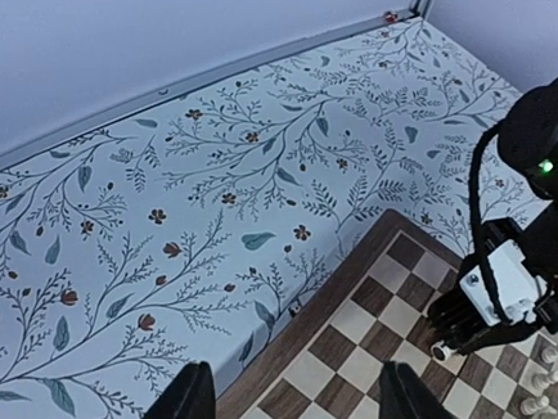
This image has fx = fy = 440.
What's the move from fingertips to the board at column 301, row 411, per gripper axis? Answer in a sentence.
The end effector reaches the board at column 301, row 411 with its fingertips after moving 0.3 cm to the right, 20.8 cm down and 12.1 cm forward.
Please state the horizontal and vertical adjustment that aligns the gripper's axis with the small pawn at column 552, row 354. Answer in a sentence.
The alignment correction needed for the small pawn at column 552, row 354 in the gripper's own frame is 24.2 cm to the right and 22.4 cm down.
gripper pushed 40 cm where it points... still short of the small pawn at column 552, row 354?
no
